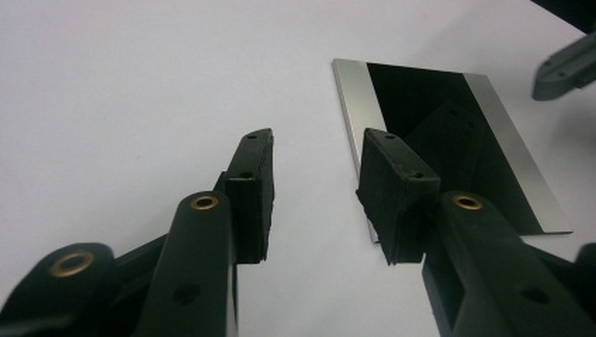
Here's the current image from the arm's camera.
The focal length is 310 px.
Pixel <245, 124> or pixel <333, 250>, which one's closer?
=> Looks like pixel <333, 250>.
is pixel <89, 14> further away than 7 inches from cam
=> yes
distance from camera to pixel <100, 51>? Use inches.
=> Estimated at 8.4 inches.
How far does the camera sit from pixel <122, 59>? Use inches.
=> Estimated at 8.4 inches.
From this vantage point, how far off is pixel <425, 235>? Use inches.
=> 3.1 inches from the camera.
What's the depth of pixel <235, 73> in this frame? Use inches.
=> Pixel <235, 73> sits about 9.1 inches away.
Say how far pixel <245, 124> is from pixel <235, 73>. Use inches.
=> Approximately 1.9 inches.
